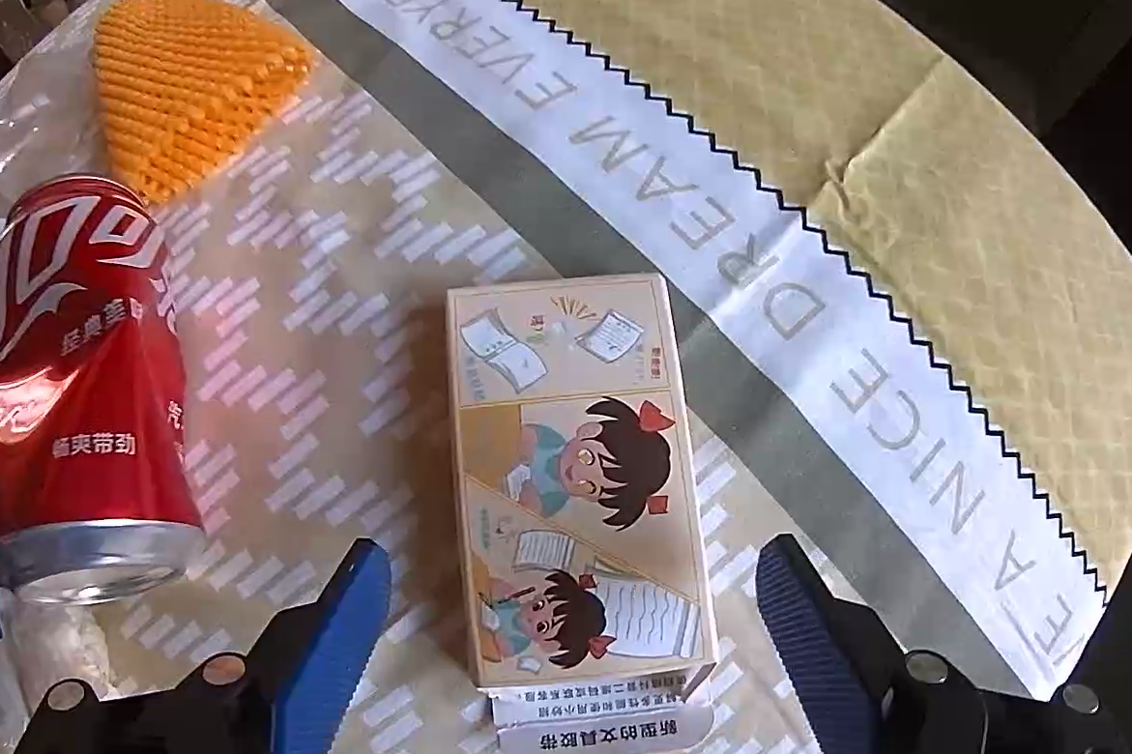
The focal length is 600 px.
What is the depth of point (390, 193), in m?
0.172
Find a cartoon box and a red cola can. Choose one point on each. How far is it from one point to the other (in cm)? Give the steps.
Cartoon box: at (579, 519), depth ≈ 13.3 cm
Red cola can: at (90, 514), depth ≈ 9.1 cm
Difference across the image ≈ 10.0 cm
Depth difference = 13.3 - 9.1 = 4.2 cm
Total distance = √(difference across the image² + depth difference²) = √(10.0² + 4.2²) = 10.8 cm
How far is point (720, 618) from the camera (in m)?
0.141
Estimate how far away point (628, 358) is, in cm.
14.4
